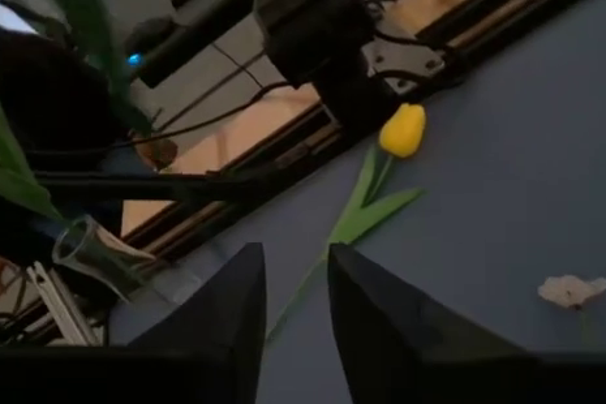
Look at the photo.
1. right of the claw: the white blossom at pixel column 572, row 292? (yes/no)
yes
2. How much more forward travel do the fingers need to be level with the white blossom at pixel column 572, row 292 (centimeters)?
around 10.3 centimeters
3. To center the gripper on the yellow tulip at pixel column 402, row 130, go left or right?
right
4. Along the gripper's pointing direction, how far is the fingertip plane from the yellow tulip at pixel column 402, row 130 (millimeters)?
around 250 millimeters
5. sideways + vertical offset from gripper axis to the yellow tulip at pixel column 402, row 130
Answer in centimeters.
10.7 centimeters right, then 2.5 centimeters down
